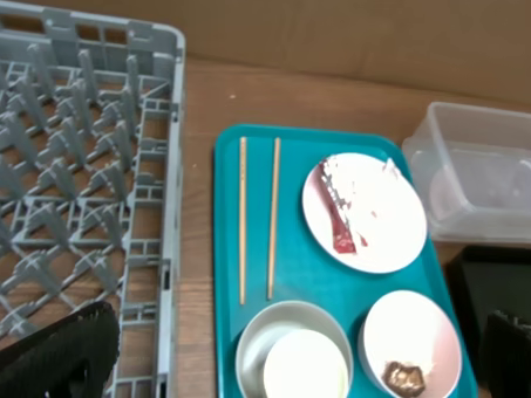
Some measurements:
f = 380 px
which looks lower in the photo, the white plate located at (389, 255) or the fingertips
The fingertips.
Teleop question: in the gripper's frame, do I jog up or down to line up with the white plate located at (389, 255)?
Down.
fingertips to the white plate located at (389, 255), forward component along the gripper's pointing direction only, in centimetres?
About 35.8 centimetres.
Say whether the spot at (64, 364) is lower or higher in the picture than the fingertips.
Lower.
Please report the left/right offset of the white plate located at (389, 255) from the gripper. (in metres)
0.121 metres to the right.
